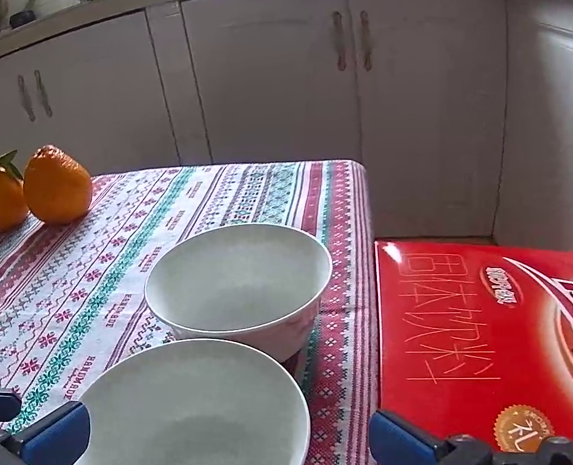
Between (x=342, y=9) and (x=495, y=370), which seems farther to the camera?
(x=342, y=9)

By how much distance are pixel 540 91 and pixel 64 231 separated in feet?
2.936

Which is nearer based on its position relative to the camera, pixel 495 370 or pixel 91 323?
pixel 495 370

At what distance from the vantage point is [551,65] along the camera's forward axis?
0.704 metres

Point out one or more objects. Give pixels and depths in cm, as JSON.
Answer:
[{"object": "red box", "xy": [541, 374], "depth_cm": 24.2}]

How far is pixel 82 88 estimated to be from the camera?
1.029 metres

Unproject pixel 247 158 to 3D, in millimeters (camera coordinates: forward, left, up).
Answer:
(1118, 95, 190)

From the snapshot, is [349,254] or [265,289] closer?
[265,289]

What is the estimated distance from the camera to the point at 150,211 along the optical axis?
0.466 meters

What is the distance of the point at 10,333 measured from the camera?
302 mm

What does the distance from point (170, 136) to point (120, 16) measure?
1.139 feet

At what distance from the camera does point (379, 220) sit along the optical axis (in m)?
1.182

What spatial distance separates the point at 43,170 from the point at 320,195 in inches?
11.72

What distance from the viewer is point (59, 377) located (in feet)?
0.852

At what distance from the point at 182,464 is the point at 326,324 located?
0.133 meters

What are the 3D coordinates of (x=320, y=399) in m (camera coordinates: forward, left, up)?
(0.231, -0.020, -0.091)

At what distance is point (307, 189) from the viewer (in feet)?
1.560

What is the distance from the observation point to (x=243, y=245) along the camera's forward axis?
0.986ft
